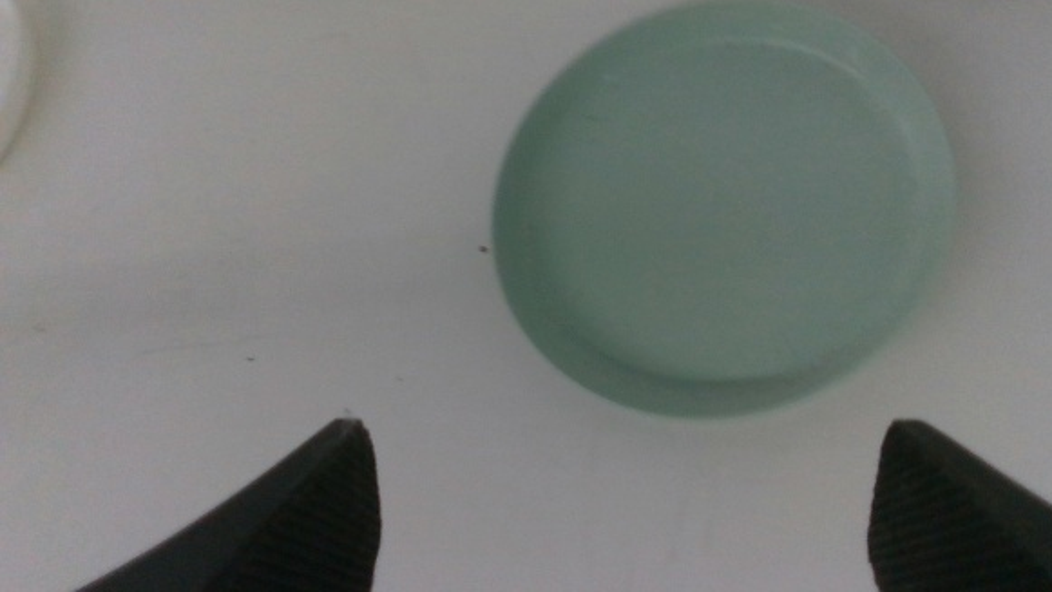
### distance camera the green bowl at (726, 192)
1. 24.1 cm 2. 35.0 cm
2

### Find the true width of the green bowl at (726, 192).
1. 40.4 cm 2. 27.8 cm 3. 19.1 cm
3

